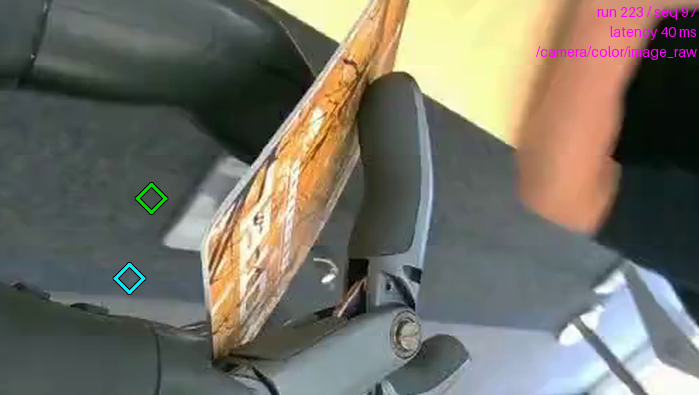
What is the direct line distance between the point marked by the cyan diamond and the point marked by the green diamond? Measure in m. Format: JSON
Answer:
{"value_m": 0.31}
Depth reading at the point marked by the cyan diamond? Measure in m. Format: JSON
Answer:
{"value_m": 1.70}
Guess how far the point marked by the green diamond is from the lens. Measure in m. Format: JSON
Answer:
{"value_m": 1.53}
